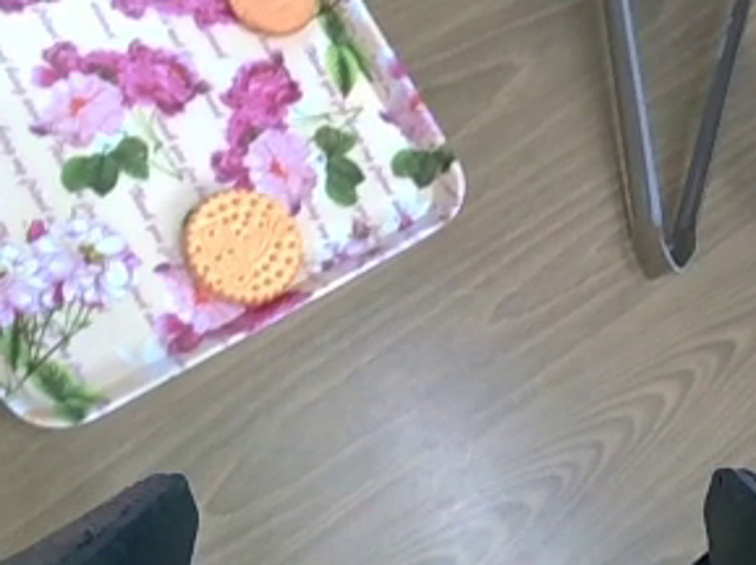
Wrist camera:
Prompt: Quick check: width of the orange dotted cookie at (244, 247)? I need it in centimeters.
Response: 4.9 cm.

Prompt: Compute the norm of the vector from the orange dotted cookie at (244, 247) to the flowered tray at (35, 79). I need it in centimeters.
Response: 10.8 cm.

